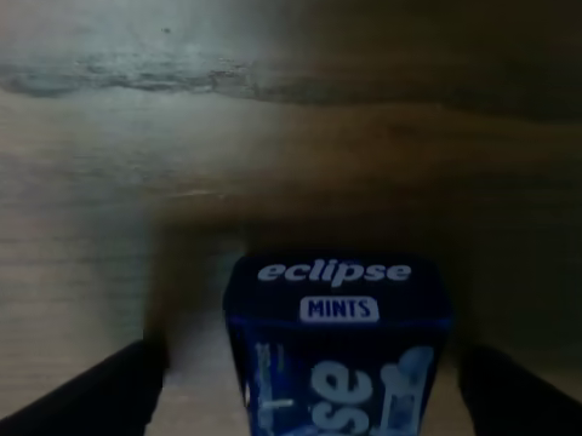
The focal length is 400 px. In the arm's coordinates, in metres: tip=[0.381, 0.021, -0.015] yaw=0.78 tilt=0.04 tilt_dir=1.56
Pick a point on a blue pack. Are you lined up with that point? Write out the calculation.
Blue pack: at (340, 315)
Where the gripper would land: (316, 343)
Offset right in the image ≈ 0.003 m
Offset up in the image ≈ 0.029 m
Image right, in the arm's axes = (cos(yaw), sin(yaw)) = (cos(0.78), sin(0.78)) = (0.711, 0.703)
Image up, in the arm's axes = (-sin(yaw), cos(yaw)) = (-0.703, 0.711)
Move = offset right * image right + offset up * image up = 0.003 * (0.711, 0.703) + 0.029 * (-0.703, 0.711) = (-0.018, 0.023) m
Target = tip + move = (0.381, 0.021) + (-0.018, 0.023) = (0.363, 0.044) m
Length of the move = sqrt((-0.018)^2 + 0.023^2) = 0.029 m
Lined up (within 0.02 m)? 0.029 >= 0.02, so no
